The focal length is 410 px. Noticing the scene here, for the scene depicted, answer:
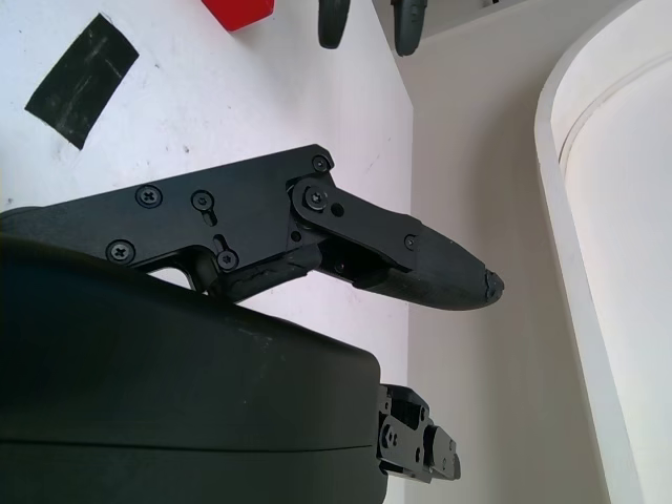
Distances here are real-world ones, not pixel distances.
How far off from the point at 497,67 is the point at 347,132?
0.781 metres

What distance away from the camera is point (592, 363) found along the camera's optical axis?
542 millimetres

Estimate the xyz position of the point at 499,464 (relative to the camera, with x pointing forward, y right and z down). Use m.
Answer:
(0.693, 0.261, 0.359)

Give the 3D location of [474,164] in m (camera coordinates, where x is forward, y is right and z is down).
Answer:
(1.003, 0.314, -0.215)

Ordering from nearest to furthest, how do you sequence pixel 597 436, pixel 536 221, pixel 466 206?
pixel 597 436, pixel 536 221, pixel 466 206

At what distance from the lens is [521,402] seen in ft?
2.361

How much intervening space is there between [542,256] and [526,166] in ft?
0.769

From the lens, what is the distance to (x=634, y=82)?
905mm

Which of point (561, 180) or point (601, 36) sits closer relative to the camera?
point (561, 180)

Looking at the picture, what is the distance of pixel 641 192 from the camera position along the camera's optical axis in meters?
0.791

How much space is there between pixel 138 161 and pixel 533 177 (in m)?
0.867

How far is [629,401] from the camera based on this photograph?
0.647 meters

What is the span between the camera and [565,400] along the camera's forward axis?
0.687 m

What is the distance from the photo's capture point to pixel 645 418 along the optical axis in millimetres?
629

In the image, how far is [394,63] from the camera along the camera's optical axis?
826 mm

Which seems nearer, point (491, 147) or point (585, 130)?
point (585, 130)

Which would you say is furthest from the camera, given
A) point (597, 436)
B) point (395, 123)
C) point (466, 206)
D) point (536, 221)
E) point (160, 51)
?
point (466, 206)

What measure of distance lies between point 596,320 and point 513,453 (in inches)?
11.06

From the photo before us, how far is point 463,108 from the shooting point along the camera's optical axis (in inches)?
43.49

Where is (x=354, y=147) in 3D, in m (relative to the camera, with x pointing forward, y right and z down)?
(0.570, 0.013, -0.145)

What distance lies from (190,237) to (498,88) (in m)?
1.175

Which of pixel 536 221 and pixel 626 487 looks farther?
pixel 536 221

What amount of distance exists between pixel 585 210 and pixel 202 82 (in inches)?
30.83
